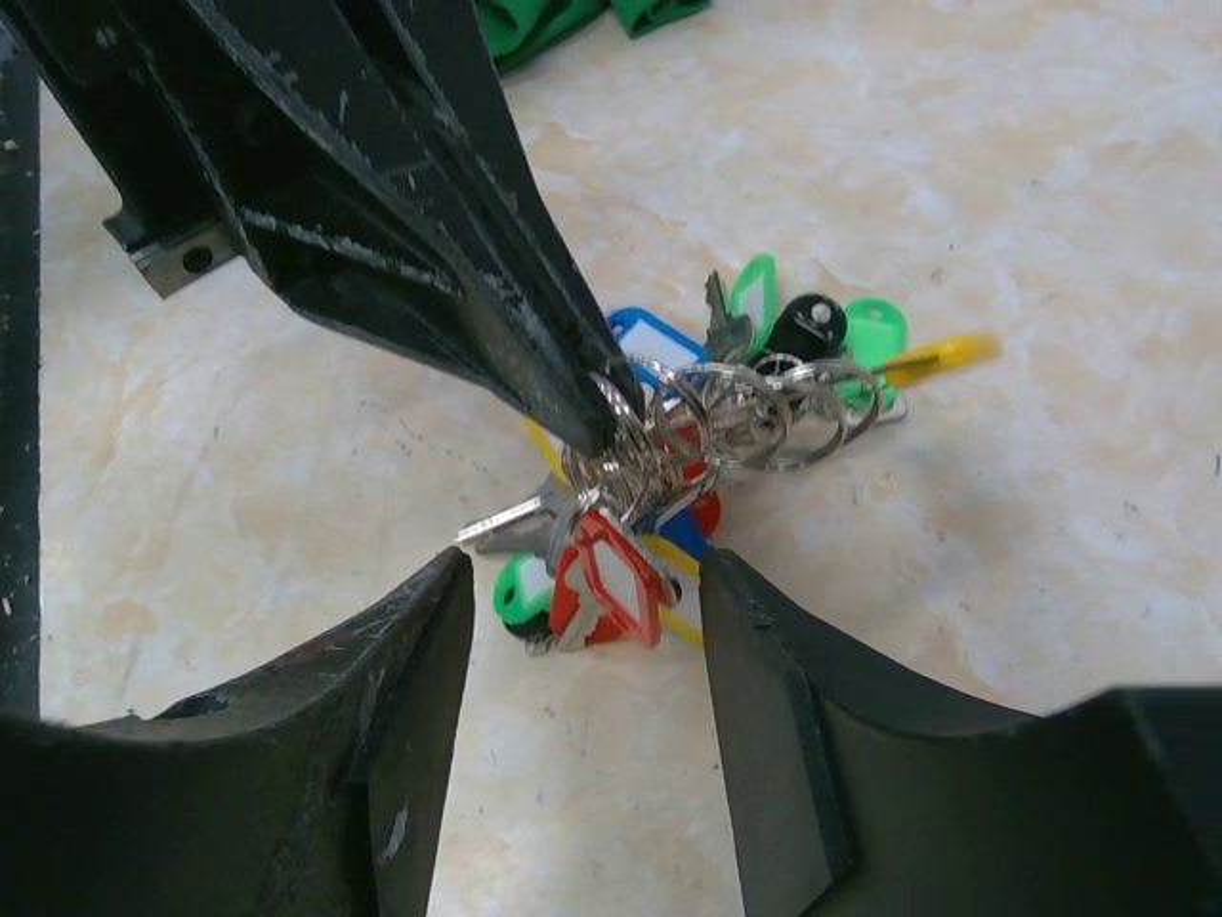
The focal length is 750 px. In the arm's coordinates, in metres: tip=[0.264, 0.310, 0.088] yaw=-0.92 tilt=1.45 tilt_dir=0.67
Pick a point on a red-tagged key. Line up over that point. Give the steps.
Red-tagged key: pixel (631, 587)
Spot straight below the gripper: (592, 566)
Error right in the picture: about 0.009 m
Error up in the picture: about -0.010 m
Picture right, in the arm's axes = (cos(yaw), sin(yaw)) = (cos(-0.92), sin(-0.92)) = (0.606, -0.796)
Picture up, in the arm's axes = (-sin(yaw), cos(yaw)) = (0.796, 0.606)
Move = error right * picture right + error up * picture up = 0.009 * (0.606, -0.796) + (-0.010) * (0.796, 0.606) = (-0.003, -0.013) m
Goal = tip + move = (0.264, 0.310) + (-0.003, -0.013) = (0.261, 0.297) m
Distance to move = sqrt((-0.003)^2 + (-0.013)^2) = 0.013 m
Lined up already (within 0.02 m)? 0.013 < 0.02, so yes
